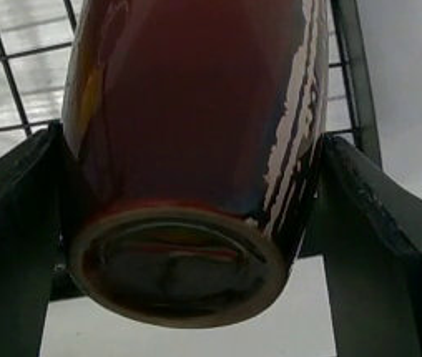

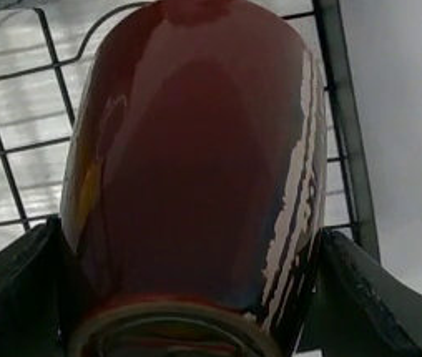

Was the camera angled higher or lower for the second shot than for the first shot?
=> higher
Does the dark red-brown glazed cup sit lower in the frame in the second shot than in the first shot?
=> yes
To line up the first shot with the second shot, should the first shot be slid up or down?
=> down
